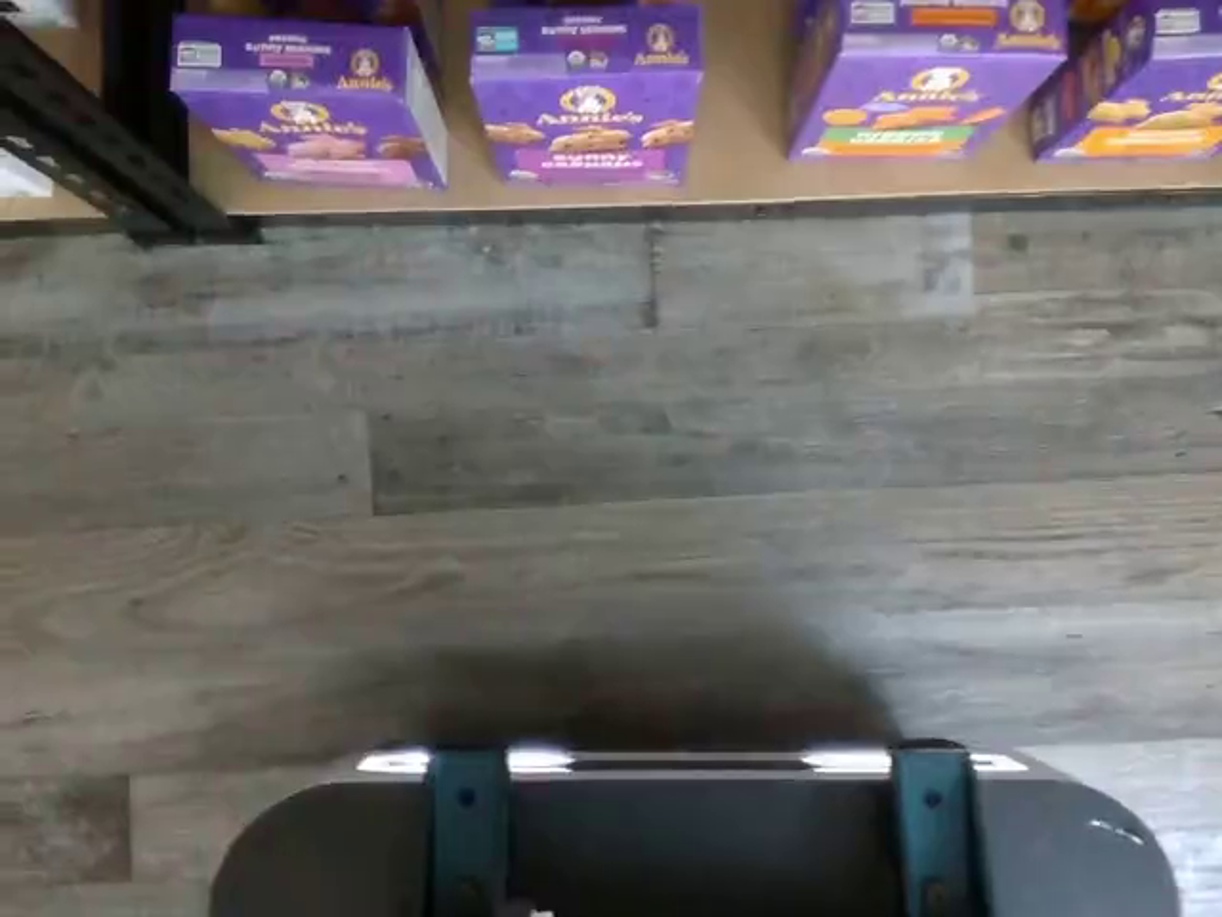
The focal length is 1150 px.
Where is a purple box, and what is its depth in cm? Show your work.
Position in the image: (587, 94)
Endpoints: (476, 95), (697, 95)
Apparent size = 697 - 476 = 221 px
Physical size ≈ 13.6 cm
Depth = focal length · physical size / apparent size = 1150 · 13.6 / 221 = 70.8 cm
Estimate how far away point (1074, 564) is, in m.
0.94
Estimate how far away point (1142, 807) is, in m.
0.92
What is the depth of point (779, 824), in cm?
59.5
